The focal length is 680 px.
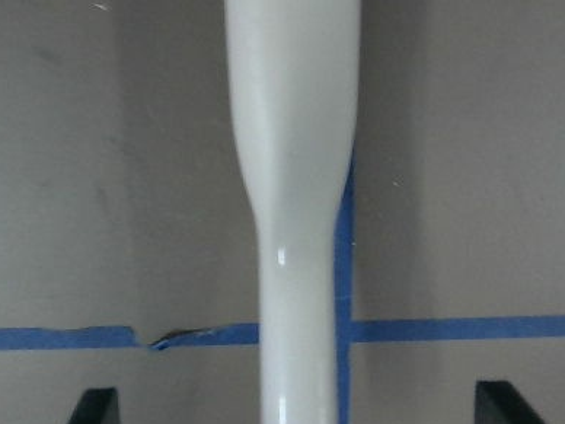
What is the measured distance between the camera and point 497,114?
259 millimetres

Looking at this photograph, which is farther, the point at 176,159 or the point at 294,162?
the point at 176,159

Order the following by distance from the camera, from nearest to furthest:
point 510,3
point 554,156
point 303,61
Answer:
point 303,61, point 510,3, point 554,156

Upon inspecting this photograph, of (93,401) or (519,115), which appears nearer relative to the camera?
(93,401)

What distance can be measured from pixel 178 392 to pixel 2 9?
0.168 metres

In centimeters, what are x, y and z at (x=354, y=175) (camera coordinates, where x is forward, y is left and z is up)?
(26.2, -2.8, 1.4)

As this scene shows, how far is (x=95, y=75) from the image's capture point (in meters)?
0.242

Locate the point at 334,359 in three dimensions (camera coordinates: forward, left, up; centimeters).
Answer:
(21.7, -1.6, -4.6)

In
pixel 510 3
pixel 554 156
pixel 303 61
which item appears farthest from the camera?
pixel 554 156

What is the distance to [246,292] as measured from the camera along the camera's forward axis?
0.904 ft

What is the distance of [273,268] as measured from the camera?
0.211 m

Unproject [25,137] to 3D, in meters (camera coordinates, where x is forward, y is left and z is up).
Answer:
(0.248, 0.097, 0.028)

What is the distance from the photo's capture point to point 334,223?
8.35 inches

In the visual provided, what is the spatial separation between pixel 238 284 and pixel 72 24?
0.391ft

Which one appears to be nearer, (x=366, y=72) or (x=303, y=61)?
(x=303, y=61)

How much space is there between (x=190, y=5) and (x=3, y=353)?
16.1cm

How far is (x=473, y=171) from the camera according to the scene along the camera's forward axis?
0.871 feet

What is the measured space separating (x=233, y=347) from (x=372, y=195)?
0.085 meters

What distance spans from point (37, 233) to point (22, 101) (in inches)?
2.07

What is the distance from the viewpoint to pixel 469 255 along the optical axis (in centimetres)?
27.7

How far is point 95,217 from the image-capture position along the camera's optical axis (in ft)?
0.855

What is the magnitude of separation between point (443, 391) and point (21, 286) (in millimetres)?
181

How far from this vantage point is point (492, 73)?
0.253 meters
